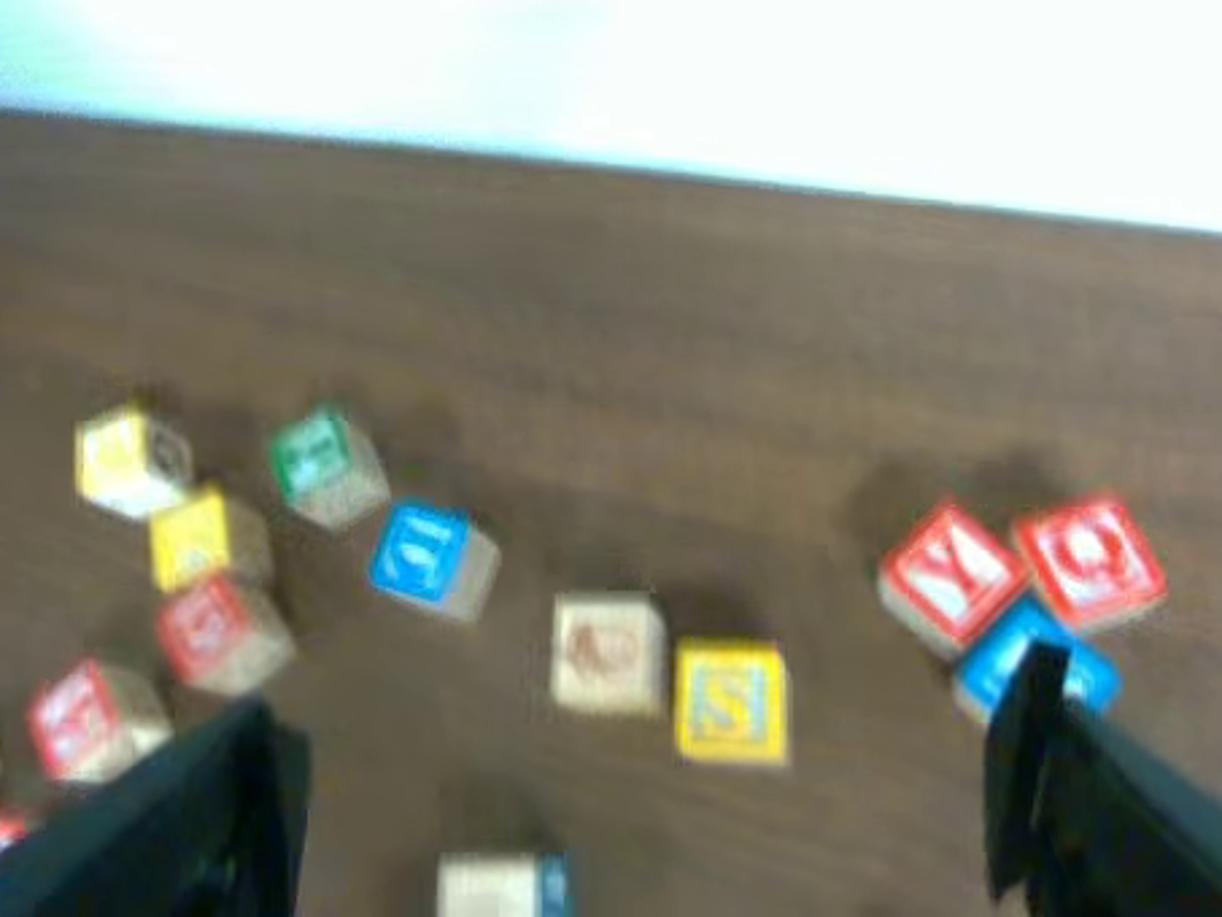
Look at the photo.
If a sheet were pulled sideways across the picture so it covered the blue-bordered cube seen at 435,562 before the blue-edged block seen at 975,686, which side would it come from, right or left?
[a] left [b] right
Answer: a
Measured horizontally, which is nearer the right border of the photo: the blue-edged block seen at 975,686 or the blue-bordered cube seen at 435,562?
[a] the blue-edged block [b] the blue-bordered cube
Answer: a
